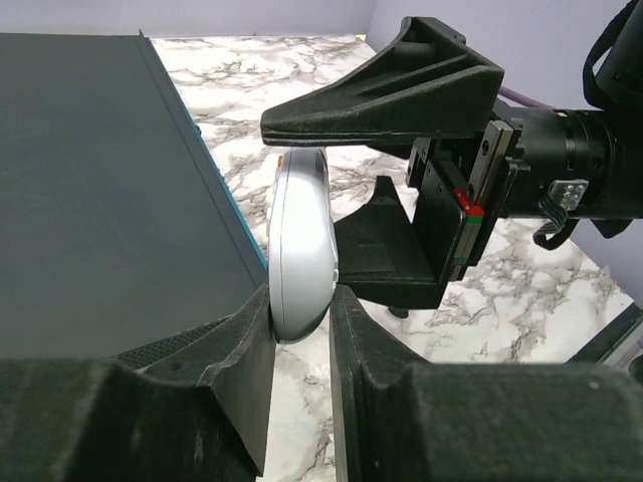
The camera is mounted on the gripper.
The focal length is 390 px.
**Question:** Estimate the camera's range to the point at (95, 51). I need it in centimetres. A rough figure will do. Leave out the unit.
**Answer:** 49

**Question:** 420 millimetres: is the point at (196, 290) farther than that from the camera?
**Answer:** no

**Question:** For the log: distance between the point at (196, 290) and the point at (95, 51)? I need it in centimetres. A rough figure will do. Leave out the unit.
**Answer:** 37

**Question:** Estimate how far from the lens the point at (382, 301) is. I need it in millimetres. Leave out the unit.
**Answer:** 187

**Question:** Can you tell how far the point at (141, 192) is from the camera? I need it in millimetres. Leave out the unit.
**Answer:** 377

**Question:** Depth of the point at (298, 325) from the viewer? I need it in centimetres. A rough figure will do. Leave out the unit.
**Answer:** 12

